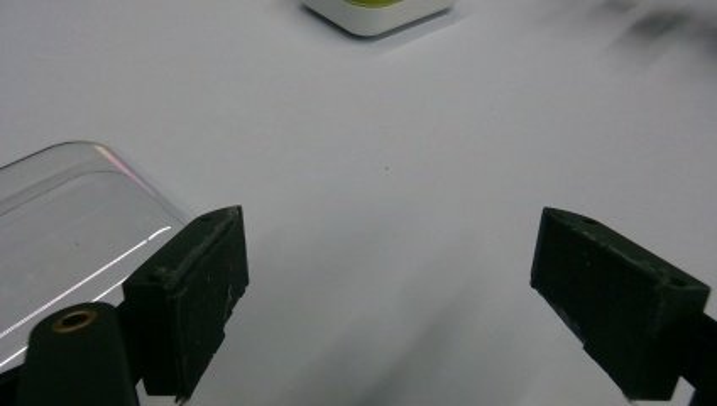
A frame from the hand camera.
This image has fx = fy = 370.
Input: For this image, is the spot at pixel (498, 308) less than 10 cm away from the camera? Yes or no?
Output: no
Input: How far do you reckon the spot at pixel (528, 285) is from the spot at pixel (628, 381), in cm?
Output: 9.3 cm
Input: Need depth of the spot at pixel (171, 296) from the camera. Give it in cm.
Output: 6.1 cm
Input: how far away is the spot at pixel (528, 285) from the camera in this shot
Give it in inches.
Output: 6.3 in
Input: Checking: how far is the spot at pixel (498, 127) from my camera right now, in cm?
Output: 23.1 cm
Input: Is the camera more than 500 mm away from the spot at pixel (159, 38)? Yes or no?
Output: no
